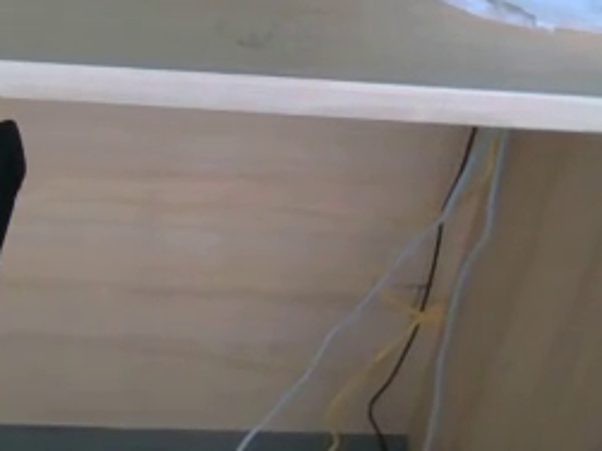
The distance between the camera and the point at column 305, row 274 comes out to 110.6 centimeters.
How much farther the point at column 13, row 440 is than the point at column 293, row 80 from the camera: 92.6 centimeters.
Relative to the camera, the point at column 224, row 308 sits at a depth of 114.3 centimeters.
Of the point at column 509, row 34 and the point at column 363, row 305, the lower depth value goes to the point at column 509, row 34.
